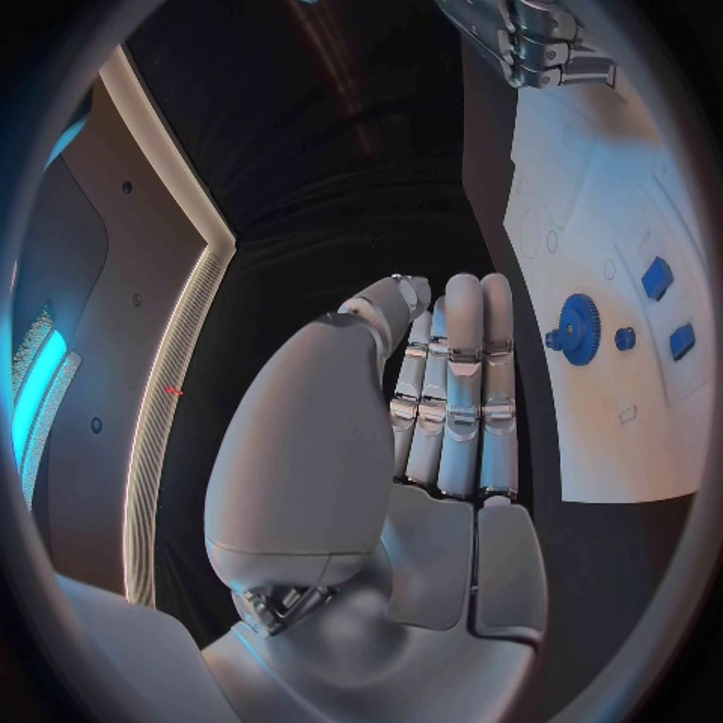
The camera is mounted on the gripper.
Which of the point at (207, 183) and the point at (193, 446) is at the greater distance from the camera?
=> the point at (207, 183)
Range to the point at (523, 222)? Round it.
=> 25cm
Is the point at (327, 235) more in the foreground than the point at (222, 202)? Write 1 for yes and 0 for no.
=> 1
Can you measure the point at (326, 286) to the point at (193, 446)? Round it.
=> 123cm
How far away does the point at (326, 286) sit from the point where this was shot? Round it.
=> 98cm
